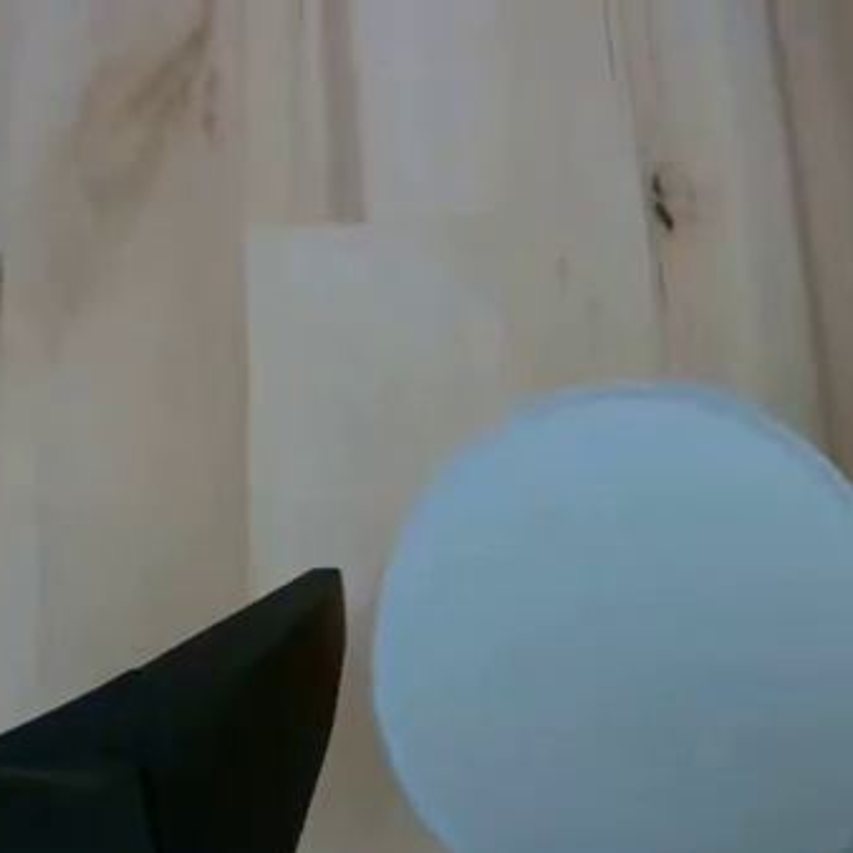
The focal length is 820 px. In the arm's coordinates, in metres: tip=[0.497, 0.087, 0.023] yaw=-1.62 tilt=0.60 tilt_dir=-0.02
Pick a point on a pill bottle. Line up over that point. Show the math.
Pill bottle: at (642, 642)
Where the gripper would land: (576, 605)
Gap right in the image ~ 0.002 m
Gap up in the image ~ -0.006 m
Image right, in the arm's axes = (cos(yaw), sin(yaw)) = (cos(-1.62), sin(-1.62)) = (-0.049, -0.999)
Image up, in the arm's axes = (-sin(yaw), cos(yaw)) = (0.999, -0.049)
Move = gap right * image right + gap up * image up = 0.002 * (-0.049, -0.999) + (-0.006) * (0.999, -0.049) = (-0.006, -0.002) m
Target = tip + move = (0.497, 0.087) + (-0.006, -0.002) = (0.491, 0.085) m
Length of the move = sqrt((-0.006)**2 + (-0.002)**2) = 0.006 m
Lined up already (within 0.02 m)? 0.006 < 0.02, so yes
